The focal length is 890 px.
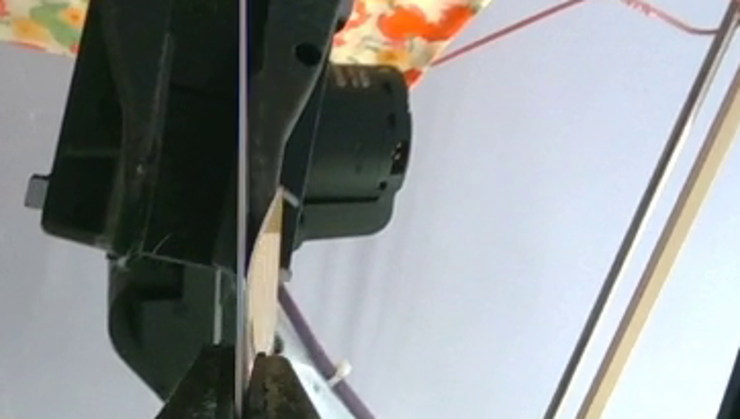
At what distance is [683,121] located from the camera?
2.196 feet

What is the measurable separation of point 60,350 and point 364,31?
405mm

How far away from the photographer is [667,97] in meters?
0.908

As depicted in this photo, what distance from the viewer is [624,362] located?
2.283ft

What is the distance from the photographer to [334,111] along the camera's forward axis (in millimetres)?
346

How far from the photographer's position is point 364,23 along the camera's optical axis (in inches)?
24.00

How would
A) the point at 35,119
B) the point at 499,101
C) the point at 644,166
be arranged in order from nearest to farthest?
the point at 35,119 < the point at 499,101 < the point at 644,166

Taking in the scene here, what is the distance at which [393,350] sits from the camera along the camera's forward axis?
86.3cm

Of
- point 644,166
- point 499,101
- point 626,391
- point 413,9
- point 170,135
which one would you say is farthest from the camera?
point 626,391

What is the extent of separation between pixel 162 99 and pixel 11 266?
1.948ft

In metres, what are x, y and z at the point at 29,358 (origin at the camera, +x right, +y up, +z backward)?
(-0.310, -0.136, -0.767)

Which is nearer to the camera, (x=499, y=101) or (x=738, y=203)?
(x=499, y=101)

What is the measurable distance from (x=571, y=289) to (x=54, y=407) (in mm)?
518

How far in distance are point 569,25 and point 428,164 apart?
0.611 ft

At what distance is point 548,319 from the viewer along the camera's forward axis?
2.987 ft

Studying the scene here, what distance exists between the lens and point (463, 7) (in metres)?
0.599

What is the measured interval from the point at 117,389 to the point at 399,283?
28.5cm

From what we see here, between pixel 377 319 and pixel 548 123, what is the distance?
0.814 feet

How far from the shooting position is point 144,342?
0.348 m

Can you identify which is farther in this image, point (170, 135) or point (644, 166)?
point (644, 166)

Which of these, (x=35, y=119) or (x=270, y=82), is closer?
(x=270, y=82)

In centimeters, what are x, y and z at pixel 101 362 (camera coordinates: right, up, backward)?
(-25.0, -14.2, -78.9)

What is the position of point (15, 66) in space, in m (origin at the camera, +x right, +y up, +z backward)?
(-0.300, 0.122, -0.721)
